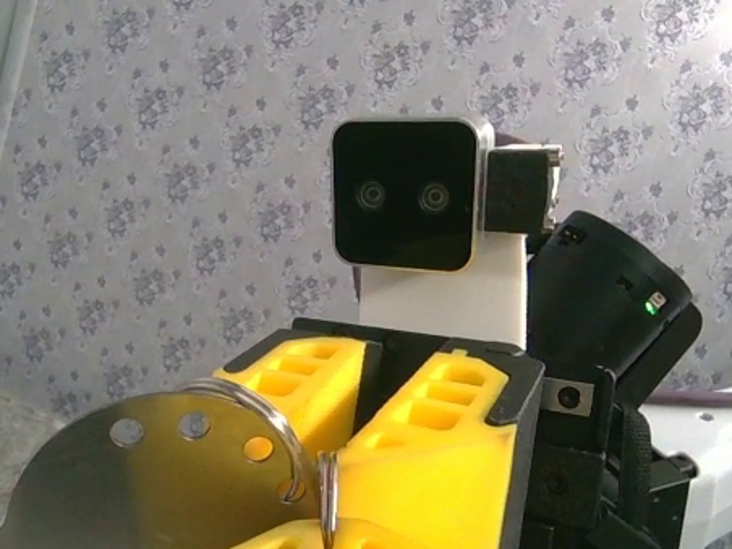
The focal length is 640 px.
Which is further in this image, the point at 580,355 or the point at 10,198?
the point at 10,198

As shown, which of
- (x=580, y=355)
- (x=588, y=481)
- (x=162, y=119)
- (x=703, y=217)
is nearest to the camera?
(x=588, y=481)

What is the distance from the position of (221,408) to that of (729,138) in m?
0.673

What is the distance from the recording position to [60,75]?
709 mm

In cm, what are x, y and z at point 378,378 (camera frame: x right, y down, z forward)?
(0.3, 2.8, 17.0)

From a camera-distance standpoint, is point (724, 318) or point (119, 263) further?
point (119, 263)

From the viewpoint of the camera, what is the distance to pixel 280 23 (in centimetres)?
67.6

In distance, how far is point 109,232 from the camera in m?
0.733

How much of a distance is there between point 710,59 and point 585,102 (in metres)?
0.115

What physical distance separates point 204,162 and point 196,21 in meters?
0.147

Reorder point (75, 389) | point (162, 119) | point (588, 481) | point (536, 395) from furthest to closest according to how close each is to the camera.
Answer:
point (75, 389), point (162, 119), point (588, 481), point (536, 395)

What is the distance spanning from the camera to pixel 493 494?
0.114 meters

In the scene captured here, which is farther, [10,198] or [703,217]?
[10,198]

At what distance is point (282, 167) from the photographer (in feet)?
2.291

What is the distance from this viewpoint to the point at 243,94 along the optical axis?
2.267 feet

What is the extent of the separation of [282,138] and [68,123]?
25.4cm

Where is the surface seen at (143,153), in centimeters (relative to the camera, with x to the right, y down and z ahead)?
(-25.3, -13.8, 71.3)

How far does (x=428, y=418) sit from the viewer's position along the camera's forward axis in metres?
0.126

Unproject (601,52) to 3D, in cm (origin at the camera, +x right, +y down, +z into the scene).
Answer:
(22.6, -21.3, 64.6)

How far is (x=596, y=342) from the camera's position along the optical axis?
0.238 metres

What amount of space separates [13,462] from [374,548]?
0.635m

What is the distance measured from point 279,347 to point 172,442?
0.181ft

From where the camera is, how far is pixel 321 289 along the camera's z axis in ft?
2.340
